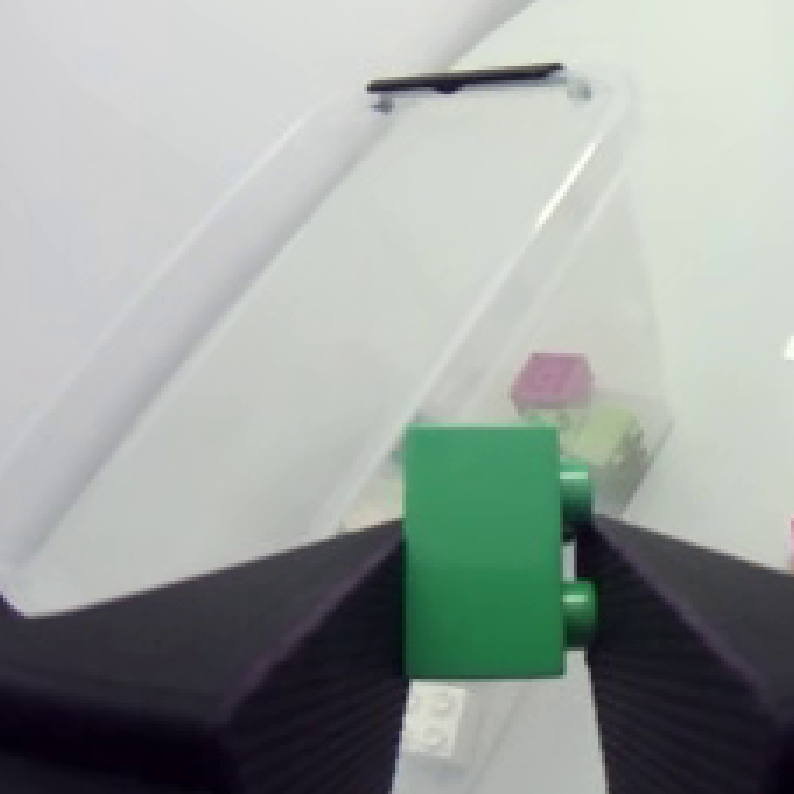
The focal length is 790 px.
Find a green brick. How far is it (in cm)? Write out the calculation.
Pixel: (480, 522)
Endpoints: (480, 429), (486, 678)
Size in pixels = √((486 - 480)² + (678 - 429)²) = 249 px
Physical size ≈ 3.0 cm
Depth = focal length · physical size / size in pixels = 790 · 3.0 / 249 = 9.5 cm
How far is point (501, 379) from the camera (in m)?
0.25
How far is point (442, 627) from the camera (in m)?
0.09
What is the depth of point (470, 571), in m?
0.09
